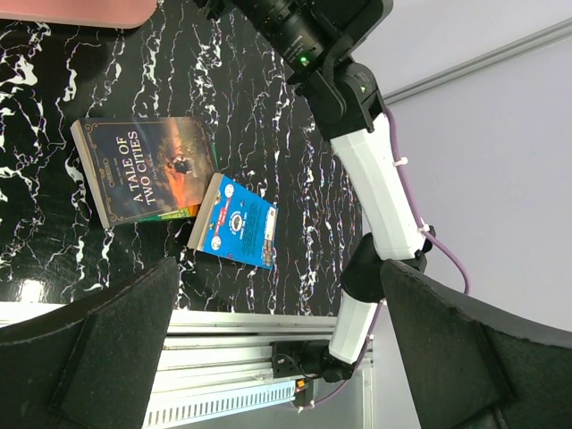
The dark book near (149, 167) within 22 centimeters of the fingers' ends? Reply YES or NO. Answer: NO
